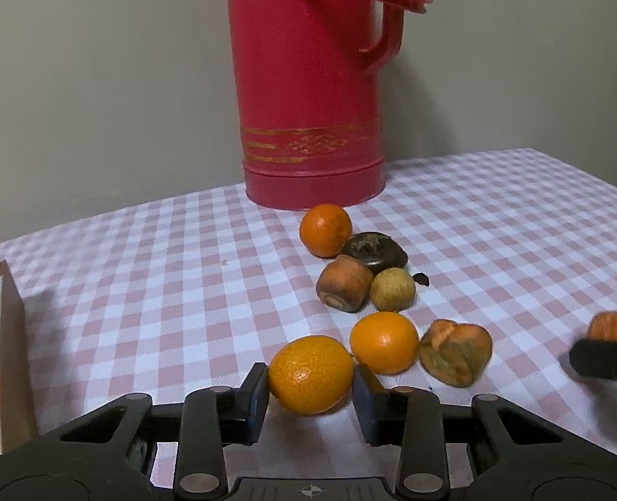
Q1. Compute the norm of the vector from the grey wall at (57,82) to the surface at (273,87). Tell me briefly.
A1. Roughly 11.3 in in a straight line.

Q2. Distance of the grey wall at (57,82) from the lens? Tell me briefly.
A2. Roughly 14.3 in from the viewpoint.

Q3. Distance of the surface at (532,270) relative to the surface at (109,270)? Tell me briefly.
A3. Estimated: 13.4 in.

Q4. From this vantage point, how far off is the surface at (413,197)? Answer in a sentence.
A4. The surface at (413,197) sits about 15.0 in away.

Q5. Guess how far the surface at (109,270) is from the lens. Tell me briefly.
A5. 11.6 in from the camera.

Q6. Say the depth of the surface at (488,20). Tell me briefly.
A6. 18.1 in or so.

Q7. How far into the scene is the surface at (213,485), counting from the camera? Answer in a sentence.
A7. I'd estimate 2.3 in.

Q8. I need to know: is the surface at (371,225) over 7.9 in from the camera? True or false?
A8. true

